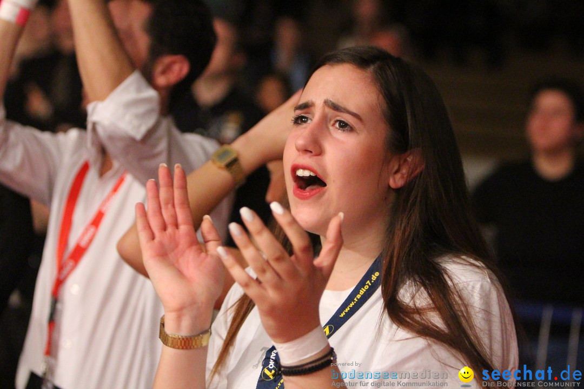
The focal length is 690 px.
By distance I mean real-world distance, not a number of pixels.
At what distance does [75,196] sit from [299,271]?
1285mm

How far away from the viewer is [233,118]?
3.86 meters

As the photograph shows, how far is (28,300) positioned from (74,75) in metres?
0.98

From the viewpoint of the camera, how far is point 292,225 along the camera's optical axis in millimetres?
1256

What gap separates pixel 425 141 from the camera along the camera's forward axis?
5.76 feet

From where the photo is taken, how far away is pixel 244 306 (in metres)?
1.81

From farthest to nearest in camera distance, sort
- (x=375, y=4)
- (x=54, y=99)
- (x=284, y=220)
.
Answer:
1. (x=375, y=4)
2. (x=54, y=99)
3. (x=284, y=220)

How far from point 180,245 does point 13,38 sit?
1027mm

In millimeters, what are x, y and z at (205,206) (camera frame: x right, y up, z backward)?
(-254, -34, -2025)

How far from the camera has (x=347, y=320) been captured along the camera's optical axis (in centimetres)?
164

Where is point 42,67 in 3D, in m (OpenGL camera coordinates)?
(-1.82, 0.93, -5.01)

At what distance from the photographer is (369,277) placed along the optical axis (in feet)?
5.56

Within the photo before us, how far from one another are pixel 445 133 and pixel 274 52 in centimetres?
497

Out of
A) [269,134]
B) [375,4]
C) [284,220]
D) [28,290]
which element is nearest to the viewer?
[284,220]

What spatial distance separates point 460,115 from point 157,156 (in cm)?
621

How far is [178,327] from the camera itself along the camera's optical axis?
152 cm

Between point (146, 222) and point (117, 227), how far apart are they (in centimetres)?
66

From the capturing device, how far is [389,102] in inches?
68.2

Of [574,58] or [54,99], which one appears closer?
[54,99]

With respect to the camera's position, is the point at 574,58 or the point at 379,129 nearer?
the point at 379,129

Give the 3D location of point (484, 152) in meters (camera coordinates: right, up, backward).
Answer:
(2.09, 0.46, -7.48)

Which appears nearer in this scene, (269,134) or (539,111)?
(269,134)

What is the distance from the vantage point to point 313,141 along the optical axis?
1654 mm
